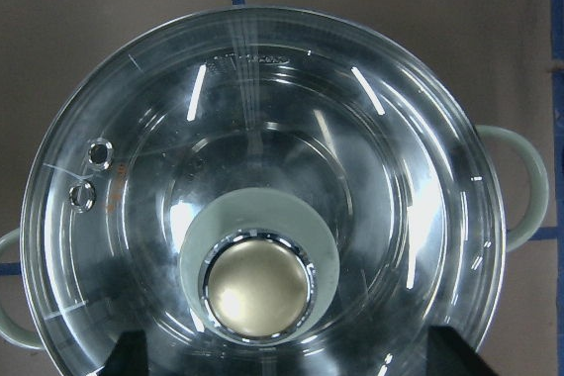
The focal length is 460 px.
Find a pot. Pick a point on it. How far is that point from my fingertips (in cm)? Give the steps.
Where the fingertips would meet: at (283, 338), depth ~ 16.0 cm
Pot: at (263, 192), depth ~ 19.2 cm
Ahead = object depth - fingertip depth = 19.2 - 16.0 = 3.2 cm
Right of the fingertips ~ -0.6 cm
Down from the fingertips ~ -5.0 cm
Distance = sqrt(ahead**2 + right**2 + down**2) = sqrt(3.2**2 + (-0.6)**2 + (-5.0)**2) = 6.0 cm
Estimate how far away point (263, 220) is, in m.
0.181
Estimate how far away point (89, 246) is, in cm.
25.1
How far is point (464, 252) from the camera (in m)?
0.235
